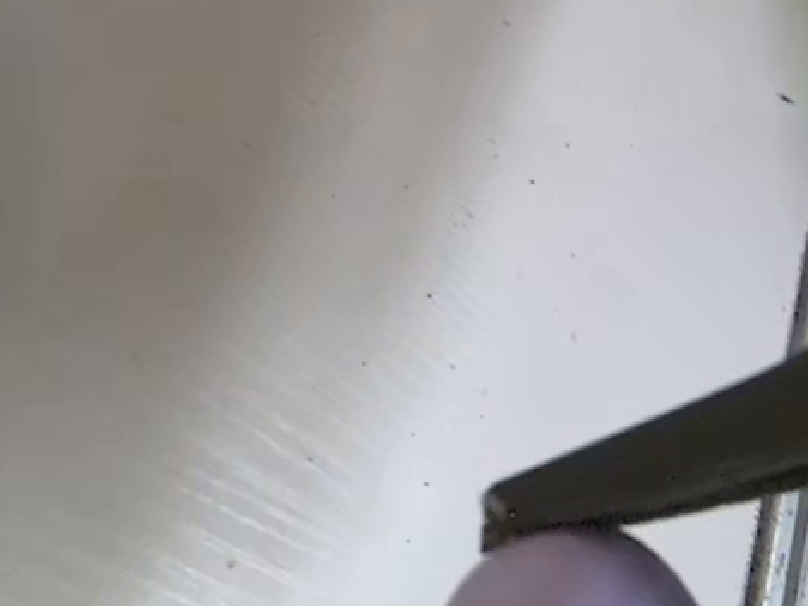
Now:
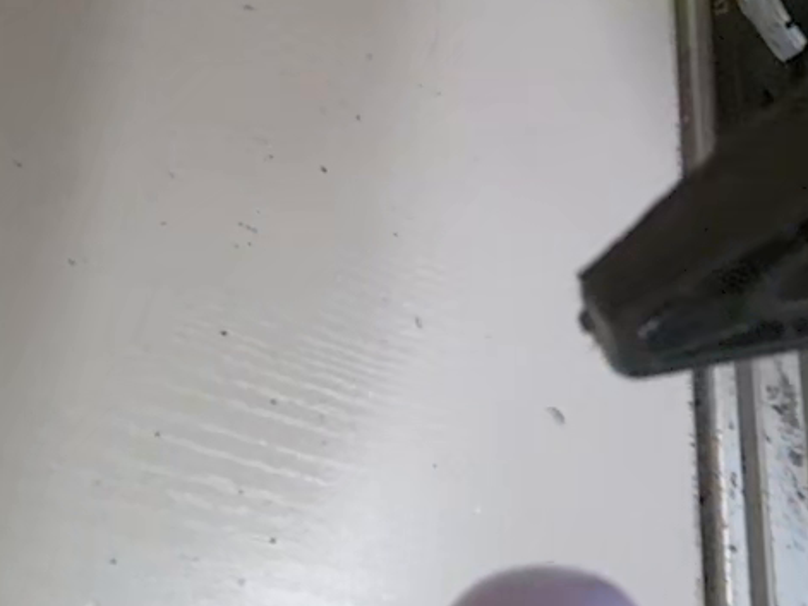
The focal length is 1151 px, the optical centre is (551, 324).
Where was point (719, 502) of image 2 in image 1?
[765, 575]
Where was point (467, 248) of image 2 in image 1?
[623, 286]
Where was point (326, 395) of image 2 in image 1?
[491, 375]
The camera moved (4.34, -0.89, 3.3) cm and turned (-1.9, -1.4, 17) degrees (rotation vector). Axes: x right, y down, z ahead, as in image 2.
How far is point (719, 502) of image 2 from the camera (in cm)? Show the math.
Match in image 1: (765, 575)
Lens distortion: small, but non-square pixels can throw off triangulation
Depth by eye: about 31.8 cm
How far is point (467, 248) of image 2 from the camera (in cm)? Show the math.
Match in image 1: (623, 286)
Lens distortion: small
Corrected for the turn = (623, 286) rotated by (1.9, 1.4, -17) degrees = (631, 225)
Parallax in x = 631 - 467 = 164 px
Pixels from centre = 631 - 551 = 80 px
Depth = (focal length * move right - pixels from centre * move ahead) / parallax = (1151 * 4.34 - 80 * 3.3) / 164 = (4995.34 - 264) / 164 = 4731.34 / 164 = 28.8 cm
